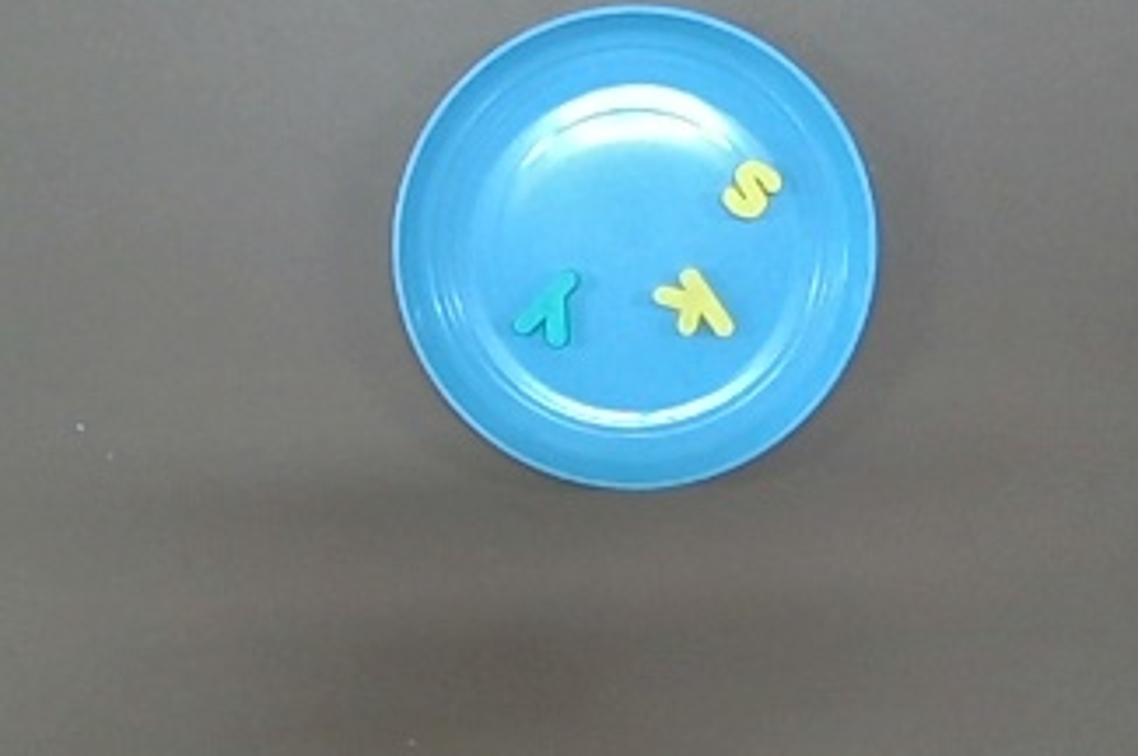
Query: Looking at the blue plate near (635, 208), how wide is it in inches?
Result: Approximately 7.7in.
